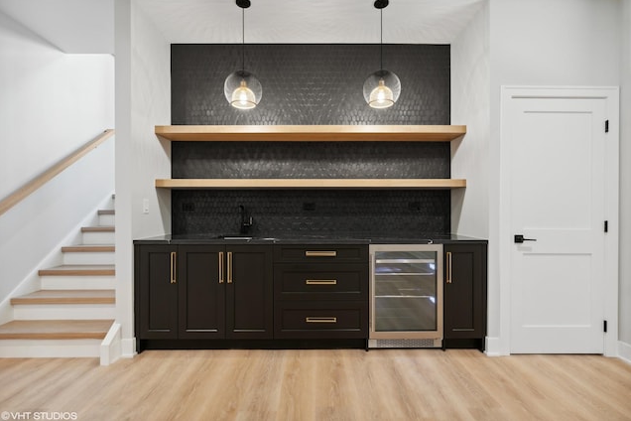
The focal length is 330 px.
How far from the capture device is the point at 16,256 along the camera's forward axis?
3.30 m

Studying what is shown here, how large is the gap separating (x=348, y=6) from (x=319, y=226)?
7.16 feet

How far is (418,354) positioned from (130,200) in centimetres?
286

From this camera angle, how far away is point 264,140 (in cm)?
362

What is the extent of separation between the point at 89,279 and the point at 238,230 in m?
1.60

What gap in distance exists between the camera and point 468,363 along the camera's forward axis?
2.75 metres

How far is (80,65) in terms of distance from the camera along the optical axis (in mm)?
4376

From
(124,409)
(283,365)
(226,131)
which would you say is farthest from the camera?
(226,131)

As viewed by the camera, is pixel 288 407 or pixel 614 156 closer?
pixel 288 407

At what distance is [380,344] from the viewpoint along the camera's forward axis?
3012mm

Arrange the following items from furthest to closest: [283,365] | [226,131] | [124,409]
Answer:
1. [226,131]
2. [283,365]
3. [124,409]

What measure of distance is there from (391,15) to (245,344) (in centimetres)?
339

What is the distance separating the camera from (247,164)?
3.72 meters

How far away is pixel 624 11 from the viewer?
2.88 metres

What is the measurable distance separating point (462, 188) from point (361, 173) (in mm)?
1064

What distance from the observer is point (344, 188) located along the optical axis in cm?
344

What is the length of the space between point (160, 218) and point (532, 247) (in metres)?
3.57

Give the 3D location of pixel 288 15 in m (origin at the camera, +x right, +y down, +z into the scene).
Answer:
(-0.26, -1.87, 3.18)

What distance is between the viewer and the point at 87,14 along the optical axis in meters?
3.24

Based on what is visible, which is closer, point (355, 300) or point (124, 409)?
point (124, 409)

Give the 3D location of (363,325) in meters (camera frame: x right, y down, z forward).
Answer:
(0.43, 1.03, 2.99)

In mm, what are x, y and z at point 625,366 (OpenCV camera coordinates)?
(2530, 1274, 2707)

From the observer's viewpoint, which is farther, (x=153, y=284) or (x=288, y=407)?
(x=153, y=284)
